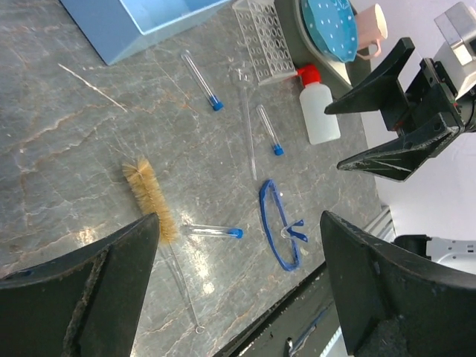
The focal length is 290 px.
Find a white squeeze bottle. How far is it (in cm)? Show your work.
Location: (316, 97)
Edge pixels: (308, 64), (326, 141)
Apparent size = sqrt((326 - 308)**2 + (141 - 64)**2) = 79 px
Real size ~ 14.9 cm
Distance from the camera = focal length * real size / apparent size = 290 * 14.9 / 79 = 54.7 cm
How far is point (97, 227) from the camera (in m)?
0.265
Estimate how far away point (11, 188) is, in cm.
22.3
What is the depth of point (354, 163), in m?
0.338
